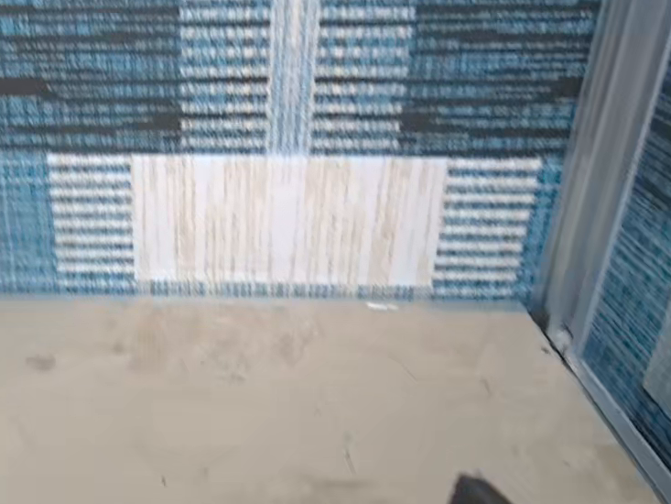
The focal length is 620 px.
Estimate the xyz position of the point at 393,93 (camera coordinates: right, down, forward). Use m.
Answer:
(0.040, -0.115, 0.492)

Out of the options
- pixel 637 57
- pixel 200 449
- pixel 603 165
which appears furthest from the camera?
pixel 603 165

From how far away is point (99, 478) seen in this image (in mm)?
356

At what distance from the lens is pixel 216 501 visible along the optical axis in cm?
35.9

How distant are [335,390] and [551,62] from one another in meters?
0.275

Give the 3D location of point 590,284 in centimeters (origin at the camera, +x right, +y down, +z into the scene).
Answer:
(18.8, 1.9, 56.1)

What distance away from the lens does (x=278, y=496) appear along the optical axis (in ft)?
1.215

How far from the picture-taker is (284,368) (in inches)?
17.96

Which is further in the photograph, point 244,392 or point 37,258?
point 37,258

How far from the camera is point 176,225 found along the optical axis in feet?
1.679

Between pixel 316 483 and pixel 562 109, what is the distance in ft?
1.049

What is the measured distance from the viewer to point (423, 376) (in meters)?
0.472

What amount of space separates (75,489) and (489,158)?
0.376 m

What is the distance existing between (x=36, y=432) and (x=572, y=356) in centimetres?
42.4

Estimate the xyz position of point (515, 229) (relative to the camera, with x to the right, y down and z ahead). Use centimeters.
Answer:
(13.7, -2.1, 56.3)

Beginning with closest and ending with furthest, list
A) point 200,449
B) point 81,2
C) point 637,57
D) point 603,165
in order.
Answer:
point 200,449 < point 81,2 < point 637,57 < point 603,165

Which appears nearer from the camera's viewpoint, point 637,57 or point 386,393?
point 386,393

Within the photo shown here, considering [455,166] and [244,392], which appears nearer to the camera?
[244,392]

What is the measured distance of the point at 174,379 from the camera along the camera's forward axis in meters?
0.429

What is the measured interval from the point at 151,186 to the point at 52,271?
0.118 metres

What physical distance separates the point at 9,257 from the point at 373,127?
0.323 m

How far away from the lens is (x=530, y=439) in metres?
0.439

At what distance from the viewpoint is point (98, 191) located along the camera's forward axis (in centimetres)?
48.5
